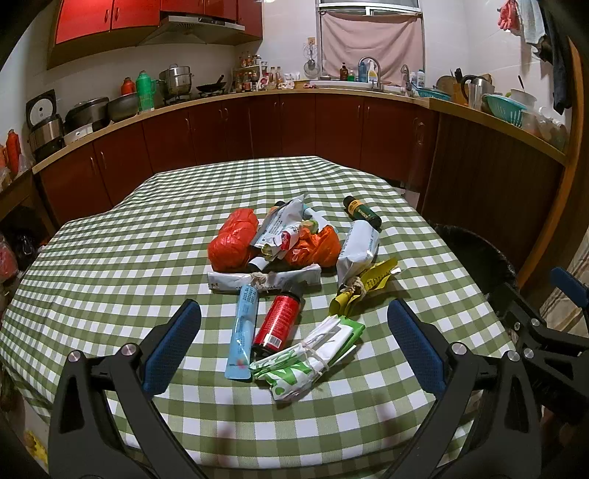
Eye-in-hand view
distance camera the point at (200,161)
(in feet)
4.9 ft
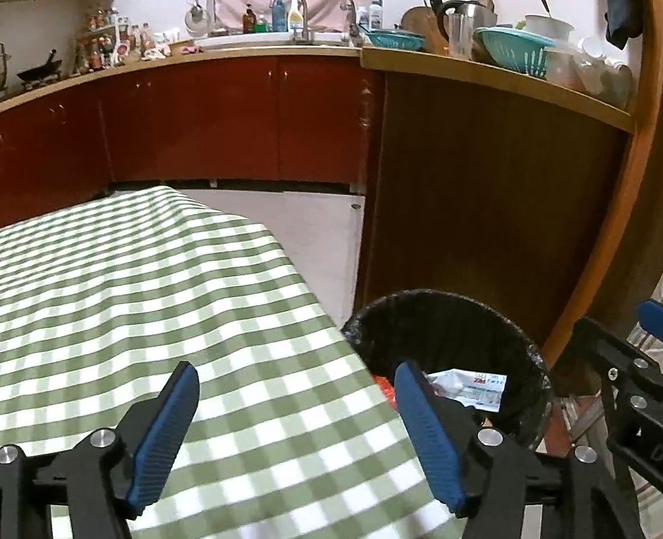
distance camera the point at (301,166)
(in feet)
5.8 ft
